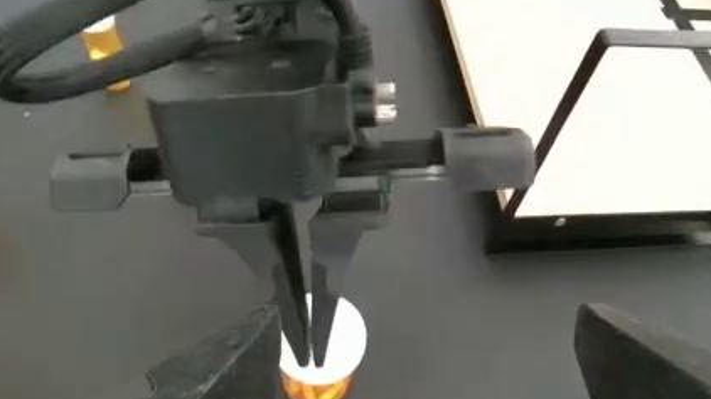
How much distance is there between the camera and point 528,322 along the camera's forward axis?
1.127 feet

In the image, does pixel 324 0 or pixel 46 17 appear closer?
pixel 46 17

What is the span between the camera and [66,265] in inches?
13.33

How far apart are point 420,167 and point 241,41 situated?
79mm

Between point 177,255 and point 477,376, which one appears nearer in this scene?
point 477,376

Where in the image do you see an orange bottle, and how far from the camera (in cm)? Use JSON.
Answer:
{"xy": [324, 381], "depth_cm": 25.9}

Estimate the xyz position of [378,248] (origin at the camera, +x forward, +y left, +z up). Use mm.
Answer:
(365, -16, -33)

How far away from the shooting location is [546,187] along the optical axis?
0.351 metres

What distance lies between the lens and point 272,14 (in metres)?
0.190

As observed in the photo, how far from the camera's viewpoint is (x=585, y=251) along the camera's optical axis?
379 millimetres

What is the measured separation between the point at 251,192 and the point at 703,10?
8.079ft

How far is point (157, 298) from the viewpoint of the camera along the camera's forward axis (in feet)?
1.085

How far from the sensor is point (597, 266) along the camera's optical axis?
373 millimetres

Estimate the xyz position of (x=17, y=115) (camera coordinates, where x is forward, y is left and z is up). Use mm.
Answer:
(402, 243, 60)

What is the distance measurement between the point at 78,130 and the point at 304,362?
0.261 m

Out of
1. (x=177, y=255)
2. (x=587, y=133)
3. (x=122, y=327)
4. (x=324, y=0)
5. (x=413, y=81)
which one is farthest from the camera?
(x=413, y=81)

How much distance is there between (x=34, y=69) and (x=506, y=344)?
40.0 cm

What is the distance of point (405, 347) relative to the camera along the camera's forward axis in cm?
32.7
